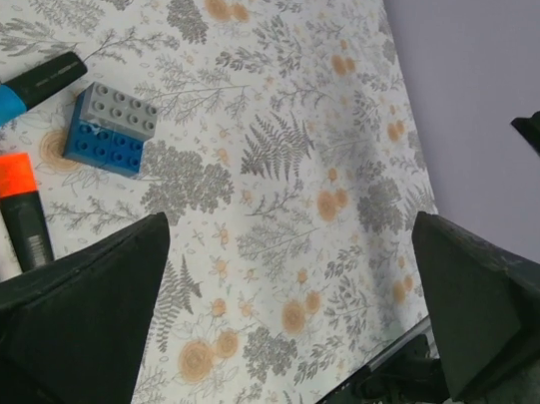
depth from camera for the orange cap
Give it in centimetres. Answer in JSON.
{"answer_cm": 33.0}
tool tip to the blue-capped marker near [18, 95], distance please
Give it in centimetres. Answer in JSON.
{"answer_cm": 30.9}
